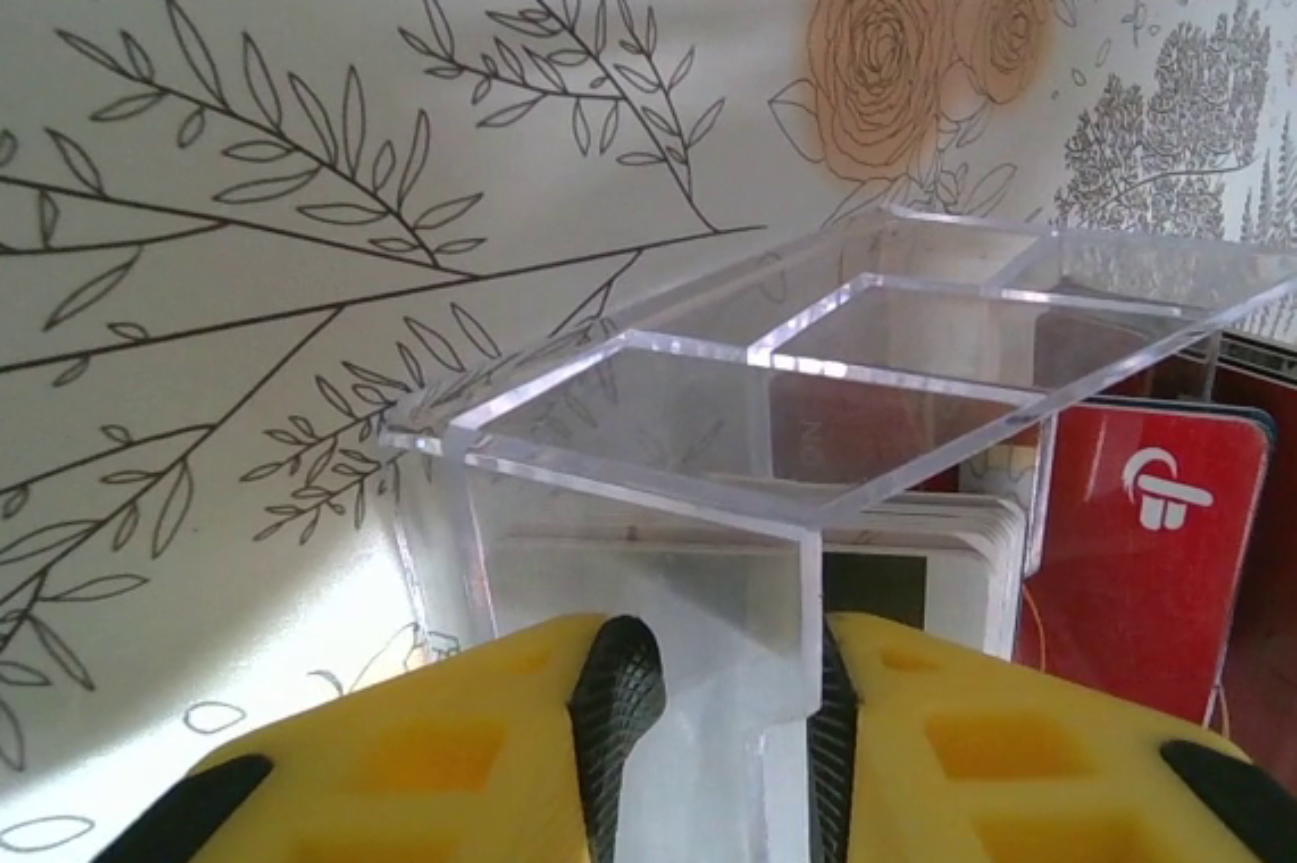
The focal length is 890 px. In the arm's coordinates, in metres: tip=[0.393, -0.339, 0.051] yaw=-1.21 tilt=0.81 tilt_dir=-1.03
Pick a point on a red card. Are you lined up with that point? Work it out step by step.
Red card: at (1150, 634)
Going straight down, the gripper lands at: (709, 652)
Gap right in the image ≈ 0.072 m
Gap up in the image ≈ -0.026 m (measured in the arm's xy plane; from this camera angle, the point appears above the landing spot)
Image right, in the arm's axes = (cos(yaw), sin(yaw)) = (cos(-1.21), sin(-1.21)) = (0.353, -0.936)
Image up, in the arm's axes = (-sin(yaw), cos(yaw)) = (0.936, 0.353)
Move = gap right × image right + gap up × image up = 0.072 × (0.353, -0.936) + (-0.026) × (0.936, 0.353) = (0.001, -0.077) m
New position = tip + move = (0.393, -0.339) + (0.001, -0.077) = (0.394, -0.416) m
Distance to move = √(0.001² + (-0.077)²) = 0.077 m
Lined up (within 0.02 m)? 0.077 ≥ 0.02, so no
